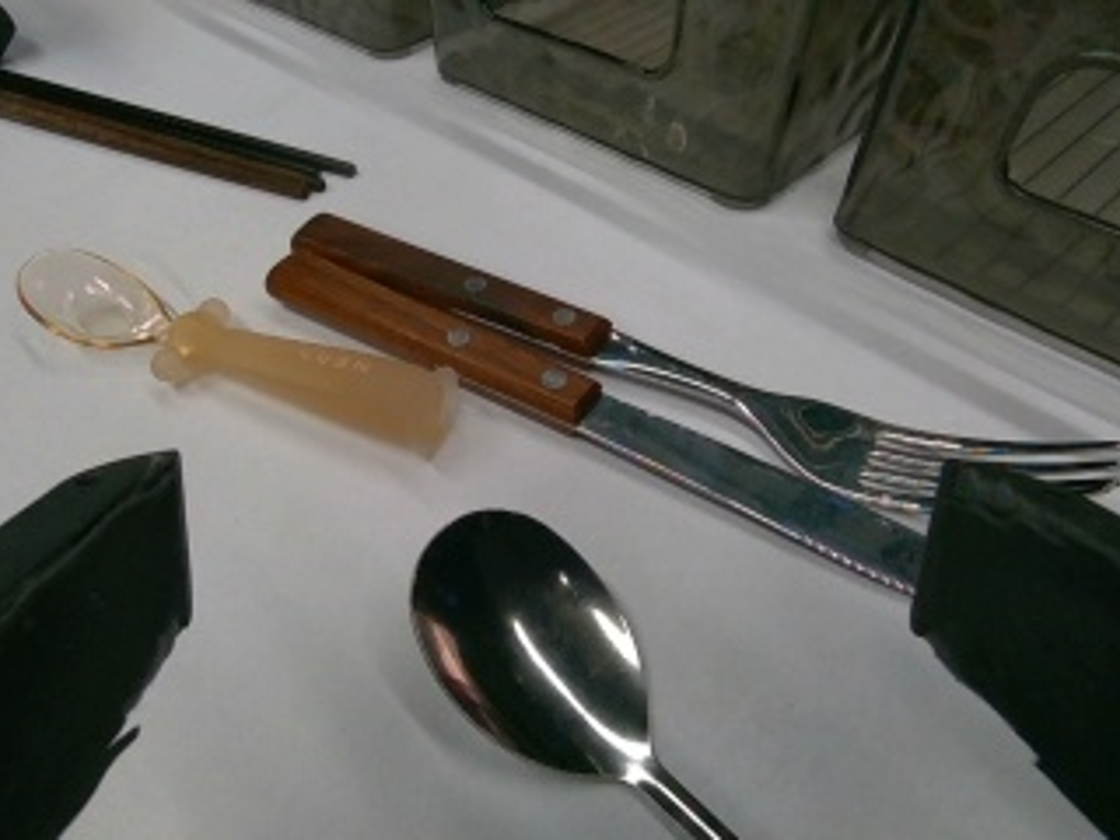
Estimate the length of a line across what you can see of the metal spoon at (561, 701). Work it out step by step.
Actual size ≈ 2.9 cm
Endpoints: (504, 743), (638, 648)
Apparent size = √((638 - 504)² + (743 - 648)²) = 164 px
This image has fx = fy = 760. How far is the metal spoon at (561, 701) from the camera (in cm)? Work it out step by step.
Depth = focal length · actual size / apparent size = 760 · 2.9 / 164 = 13.4 cm
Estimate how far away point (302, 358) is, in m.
0.183
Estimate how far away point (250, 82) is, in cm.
31.3
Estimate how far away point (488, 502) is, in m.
0.166
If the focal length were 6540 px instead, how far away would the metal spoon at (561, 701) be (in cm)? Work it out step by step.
Depth = focal length · actual size / apparent size = 6540 · 2.9 / 164 = 115.6 cm
